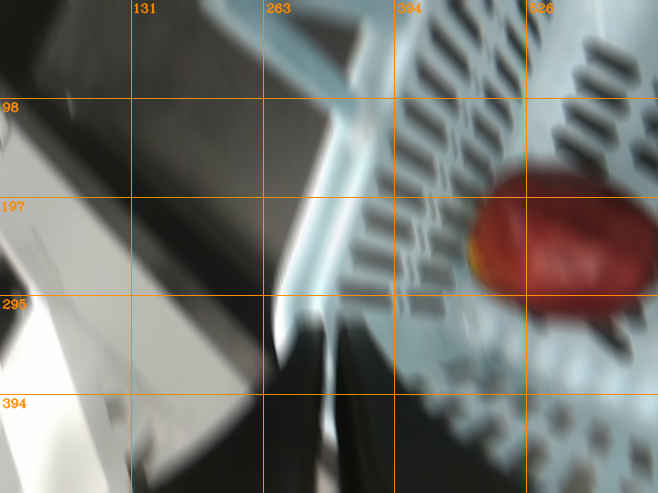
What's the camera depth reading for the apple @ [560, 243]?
Roughly 21.2 cm.
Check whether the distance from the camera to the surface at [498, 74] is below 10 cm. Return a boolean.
False
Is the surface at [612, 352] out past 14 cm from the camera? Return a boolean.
True
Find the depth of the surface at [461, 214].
Somewhere near 25.8 cm.
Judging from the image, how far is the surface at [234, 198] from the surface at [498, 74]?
My estimate is 26.8 cm.
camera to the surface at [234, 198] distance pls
45.8 cm.
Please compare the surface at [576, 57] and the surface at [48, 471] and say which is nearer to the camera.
That's the surface at [576, 57].
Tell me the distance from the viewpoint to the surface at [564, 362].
Somewhere near 26.7 cm.
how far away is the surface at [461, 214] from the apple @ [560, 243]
The distance is about 5.6 cm.
